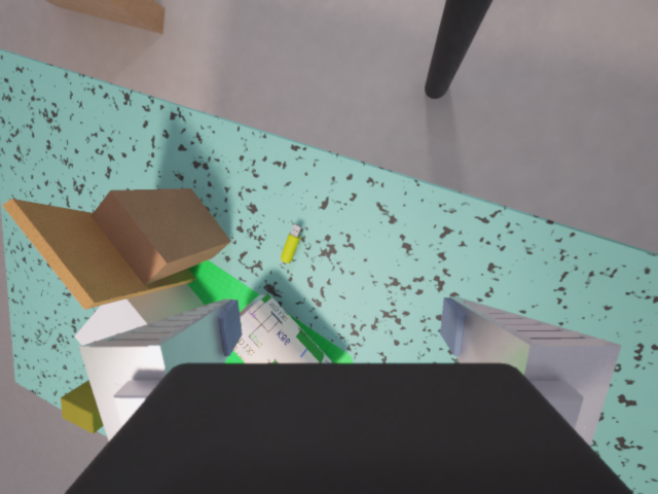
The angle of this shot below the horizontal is 70°.
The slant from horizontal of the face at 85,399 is 90°.
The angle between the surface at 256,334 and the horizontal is 31°.
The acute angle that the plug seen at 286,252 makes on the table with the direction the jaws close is 66°.
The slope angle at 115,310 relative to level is 0°.
